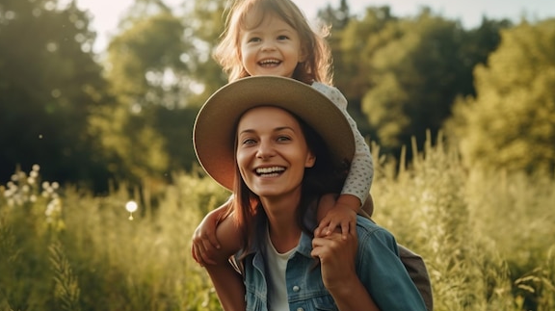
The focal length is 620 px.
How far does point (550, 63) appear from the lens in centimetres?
2806

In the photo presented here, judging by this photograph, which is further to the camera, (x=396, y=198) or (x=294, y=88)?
(x=396, y=198)

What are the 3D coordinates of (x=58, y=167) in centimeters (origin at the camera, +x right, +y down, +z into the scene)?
(-842, 44, 2381)

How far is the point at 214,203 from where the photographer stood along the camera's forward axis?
18.3ft

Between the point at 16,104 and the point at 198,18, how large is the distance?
1462 centimetres

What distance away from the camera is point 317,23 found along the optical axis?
3.54m

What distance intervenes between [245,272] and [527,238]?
254 inches

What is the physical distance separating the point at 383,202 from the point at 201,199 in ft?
6.84

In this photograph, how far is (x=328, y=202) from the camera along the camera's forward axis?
2.48 m

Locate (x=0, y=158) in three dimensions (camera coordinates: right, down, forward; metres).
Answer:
(-9.20, 0.10, 20.61)

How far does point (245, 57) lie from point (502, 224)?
5717mm

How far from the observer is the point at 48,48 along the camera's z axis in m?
25.0

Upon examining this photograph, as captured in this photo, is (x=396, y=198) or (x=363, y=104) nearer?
(x=396, y=198)

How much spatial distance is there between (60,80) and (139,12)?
1718 centimetres

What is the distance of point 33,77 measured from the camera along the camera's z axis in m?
23.8

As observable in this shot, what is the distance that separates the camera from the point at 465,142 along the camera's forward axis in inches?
1120

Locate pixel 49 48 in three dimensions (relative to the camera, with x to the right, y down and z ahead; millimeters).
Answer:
(-9237, -4336, 25131)

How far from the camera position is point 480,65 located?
117 ft

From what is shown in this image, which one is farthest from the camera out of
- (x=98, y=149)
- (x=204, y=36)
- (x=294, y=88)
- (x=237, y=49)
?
(x=204, y=36)

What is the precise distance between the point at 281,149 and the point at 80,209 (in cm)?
619

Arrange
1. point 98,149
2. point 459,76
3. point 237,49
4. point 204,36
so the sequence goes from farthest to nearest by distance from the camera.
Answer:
point 459,76
point 204,36
point 98,149
point 237,49

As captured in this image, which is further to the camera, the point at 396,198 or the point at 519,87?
the point at 519,87

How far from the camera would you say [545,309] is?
13.5 feet
